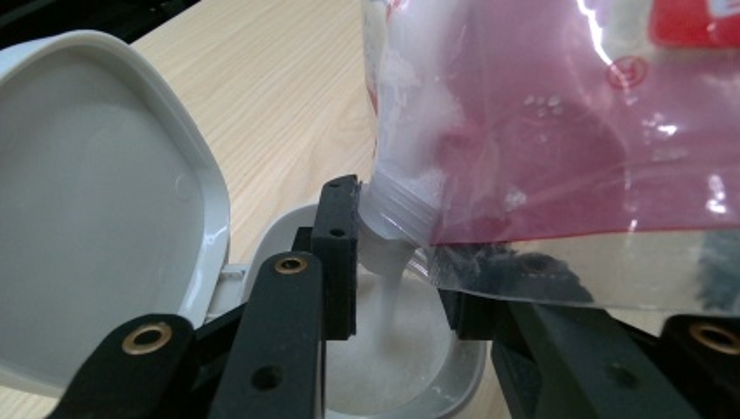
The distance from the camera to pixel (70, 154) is 8.6 centimetres.
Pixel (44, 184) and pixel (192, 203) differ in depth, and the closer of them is pixel (44, 184).
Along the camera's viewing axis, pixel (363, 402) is 18.2 centimetres out.
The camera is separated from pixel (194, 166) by 12.5 centimetres.
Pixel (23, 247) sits 7.8 centimetres from the camera.
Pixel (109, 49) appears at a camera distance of 8.7 centimetres.
